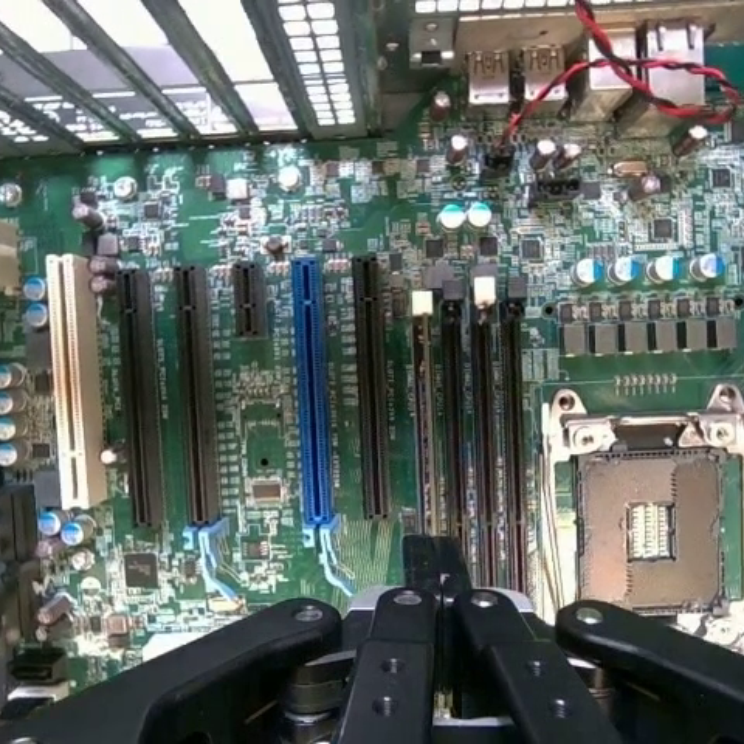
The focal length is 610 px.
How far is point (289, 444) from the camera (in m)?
0.22
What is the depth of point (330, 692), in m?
0.10
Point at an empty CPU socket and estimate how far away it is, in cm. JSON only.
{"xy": [651, 520], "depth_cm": 21.4}
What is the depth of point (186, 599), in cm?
22.0
